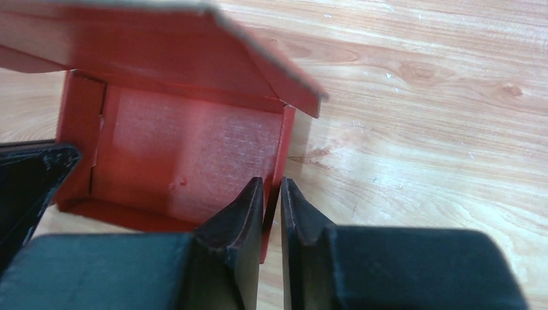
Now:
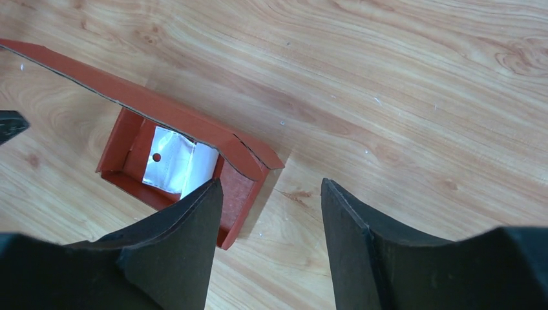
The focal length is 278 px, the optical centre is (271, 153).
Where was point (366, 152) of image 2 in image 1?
[388, 76]
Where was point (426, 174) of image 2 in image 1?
[476, 85]
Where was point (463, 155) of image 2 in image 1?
[519, 47]
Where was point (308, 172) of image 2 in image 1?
[317, 122]
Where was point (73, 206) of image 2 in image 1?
hidden
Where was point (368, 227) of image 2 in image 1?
on the gripper
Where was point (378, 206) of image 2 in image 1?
[422, 143]
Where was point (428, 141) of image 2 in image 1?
[467, 42]
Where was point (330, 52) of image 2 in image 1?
out of view
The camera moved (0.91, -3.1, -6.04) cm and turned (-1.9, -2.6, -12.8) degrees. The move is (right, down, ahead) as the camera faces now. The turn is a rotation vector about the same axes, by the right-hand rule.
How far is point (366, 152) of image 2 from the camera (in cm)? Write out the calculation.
In image 1: (388, 76)
Lens distortion: small
Corrected for the turn = (388, 76) rotated by (1.9, 2.6, 12.8) degrees = (420, 94)
Parallax in y = 94 - 152 = -58 px
Pixels from centre = 94 - 153 = -59 px
Depth = (focal length * move down - pixels from centre * move ahead) / parallax = (278 * (-3.1) - (-59) * (-6.04)) / (-58) = (-861.8 - 356.36) / (-58) = -1218.16 / (-58) = 21.0 cm
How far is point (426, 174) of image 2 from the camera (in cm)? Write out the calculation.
In image 1: (476, 85)
Lens distortion: small
Corrected for the turn = (476, 85) rotated by (1.9, 2.6, 12.8) degrees = (509, 123)
Parallax in x = 509 - 426 = 83 px
Pixels from centre = 509 - 271 = 238 px
Depth = (focal length * move right - pixels from centre * move ahead) / parallax = (278 * 0.91 - 238 * (-6.04)) / 83 = (252.98 - (-1437.52)) / 83 = 1690.5 / 83 = 20.4 cm
